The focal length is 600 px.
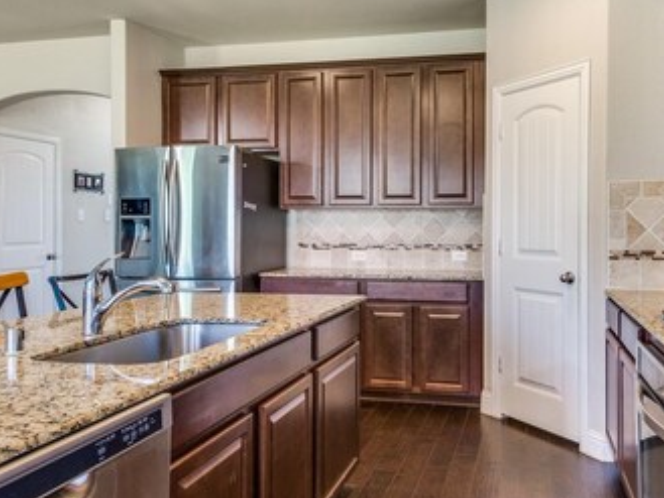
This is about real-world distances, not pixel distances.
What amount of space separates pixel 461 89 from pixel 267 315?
2428 mm

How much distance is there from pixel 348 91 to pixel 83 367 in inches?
124

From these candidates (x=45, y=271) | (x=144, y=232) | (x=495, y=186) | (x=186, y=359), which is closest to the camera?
(x=186, y=359)

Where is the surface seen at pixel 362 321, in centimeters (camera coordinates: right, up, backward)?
(22, -48, -397)

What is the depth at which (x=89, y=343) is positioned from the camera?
1.77 m

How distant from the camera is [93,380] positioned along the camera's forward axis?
4.36 feet

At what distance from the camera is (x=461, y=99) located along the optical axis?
3904 millimetres

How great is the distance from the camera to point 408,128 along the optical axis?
13.3 feet

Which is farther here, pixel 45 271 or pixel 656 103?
pixel 45 271

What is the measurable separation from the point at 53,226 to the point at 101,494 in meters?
5.63

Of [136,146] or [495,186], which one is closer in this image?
[495,186]

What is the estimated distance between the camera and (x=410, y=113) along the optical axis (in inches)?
159

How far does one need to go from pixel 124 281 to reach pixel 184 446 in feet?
9.68

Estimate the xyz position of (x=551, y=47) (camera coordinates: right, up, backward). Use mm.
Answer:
(1206, 1103, -3096)

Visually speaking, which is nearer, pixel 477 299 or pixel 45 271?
pixel 477 299

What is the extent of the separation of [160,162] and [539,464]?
2938 mm

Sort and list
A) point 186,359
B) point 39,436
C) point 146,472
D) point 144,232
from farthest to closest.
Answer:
point 144,232, point 186,359, point 146,472, point 39,436

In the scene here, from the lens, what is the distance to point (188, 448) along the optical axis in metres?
1.44

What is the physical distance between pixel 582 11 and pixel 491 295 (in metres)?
1.67

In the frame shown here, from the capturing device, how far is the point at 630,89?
276 centimetres

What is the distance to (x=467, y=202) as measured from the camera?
12.9ft

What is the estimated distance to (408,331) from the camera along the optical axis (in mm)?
3860

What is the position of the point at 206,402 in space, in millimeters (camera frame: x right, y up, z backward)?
(-288, -364, -1491)
